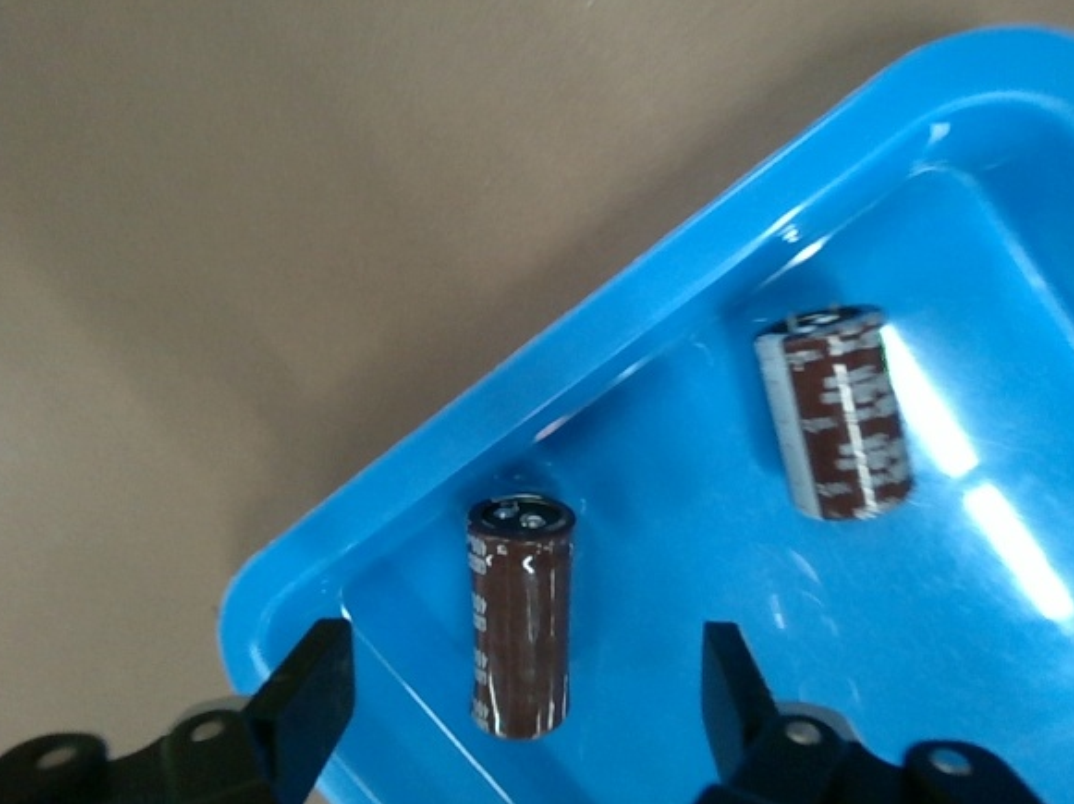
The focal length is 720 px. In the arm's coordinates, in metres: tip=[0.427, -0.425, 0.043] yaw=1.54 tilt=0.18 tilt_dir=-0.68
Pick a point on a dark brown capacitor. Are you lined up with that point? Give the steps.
Dark brown capacitor: pixel (518, 535)
Spot straight below the gripper: (541, 620)
Error right in the picture: about -0.005 m
Error up in the picture: about 0.024 m
Picture right, in the arm's axes = (cos(yaw), sin(yaw)) = (cos(1.54), sin(1.54)) = (0.031, 1.000)
Picture up, in the arm's axes = (-sin(yaw), cos(yaw)) = (-1.000, 0.031)
Move = error right * picture right + error up * picture up = -0.005 * (0.031, 1.000) + 0.024 * (-1.000, 0.031) = (-0.024, -0.004) m
New position = tip + move = (0.427, -0.425) + (-0.024, -0.004) = (0.403, -0.429) m
Distance to move = sqrt((-0.024)^2 + (-0.004)^2) = 0.024 m
Lined up (within 0.02 m)? 0.024 >= 0.02, so no
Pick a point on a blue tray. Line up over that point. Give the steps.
Blue tray: pixel (975, 196)
Spot straight below the gripper: (541, 620)
Error right in the picture: about 0.106 m
Error up in the picture: about 0.105 m
Picture right, in the arm's axes = (cos(yaw), sin(yaw)) = (cos(1.54), sin(1.54)) = (0.031, 1.000)
Picture up, in the arm's axes = (-sin(yaw), cos(yaw)) = (-1.000, 0.031)
Move = error right * picture right + error up * picture up = 0.106 * (0.031, 1.000) + 0.105 * (-1.000, 0.031) = (-0.102, 0.109) m
New position = tip + move = (0.427, -0.425) + (-0.102, 0.109) = (0.325, -0.316) m
Distance to move = sqrt((-0.102)^2 + 0.109^2) = 0.149 m
Lined up already (within 0.02 m)? 0.149 >= 0.02, so no
